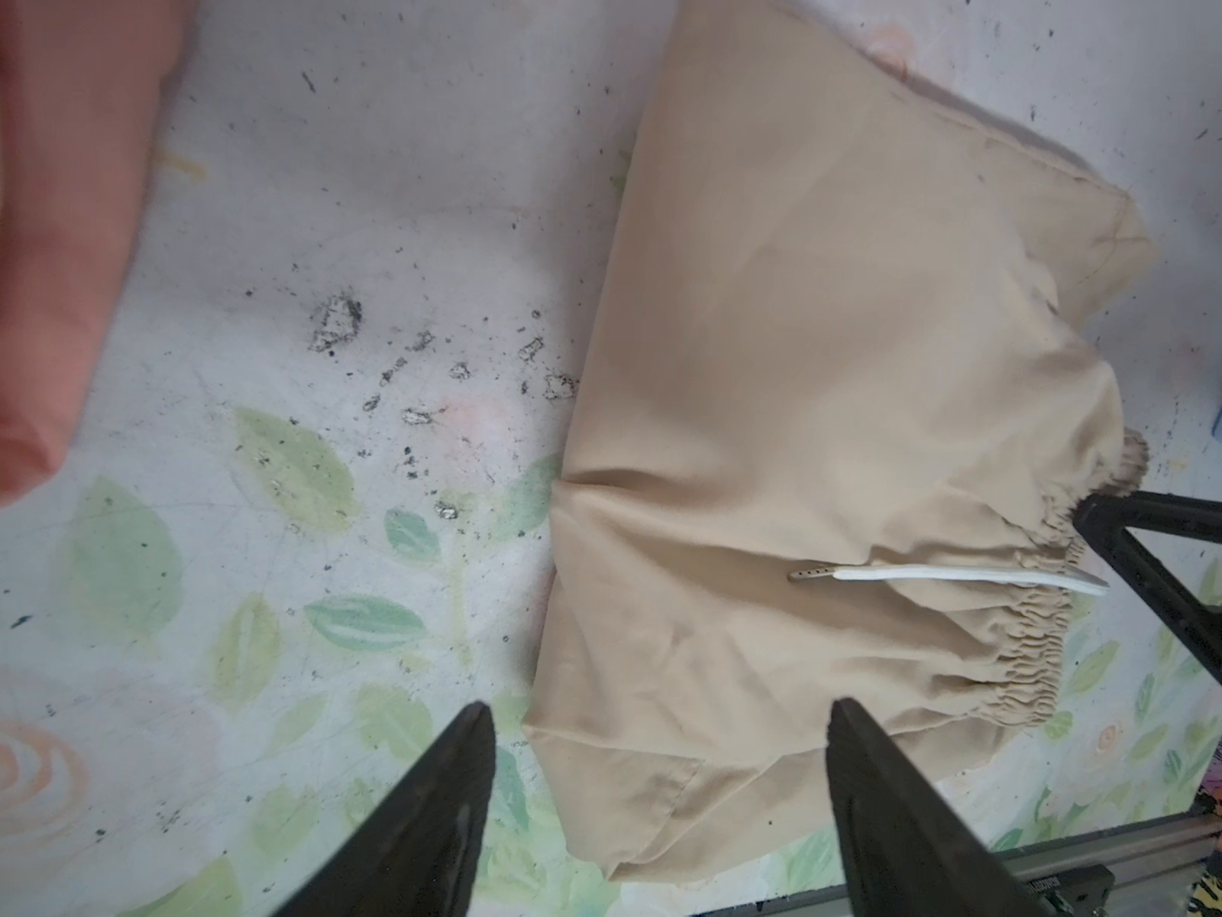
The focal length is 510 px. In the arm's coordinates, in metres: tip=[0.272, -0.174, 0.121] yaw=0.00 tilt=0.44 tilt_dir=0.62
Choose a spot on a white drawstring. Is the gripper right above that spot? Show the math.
White drawstring: pixel (942, 575)
Spot straight below the gripper: (571, 559)
Gap right in the image ≈ 0.147 m
Gap up in the image ≈ -0.024 m
Image right, in the arm's axes = (cos(yaw), sin(yaw)) = (cos(0.00), sin(0.00)) = (1.000, 0.000)
Image up, in the arm's axes = (-sin(yaw), cos(yaw)) = (0.000, 1.000)
Move = gap right × image right + gap up × image up = 0.147 × (1.000, 0.000) + (-0.024) × (0.000, 1.000) = (0.147, -0.024) m
New position = tip + move = (0.272, -0.174) + (0.147, -0.024) = (0.419, -0.198) m
Length of the move = √(0.147² + (-0.024)²) = 0.149 m
Lined up (within 0.02 m)? 0.149 ≥ 0.02, so no
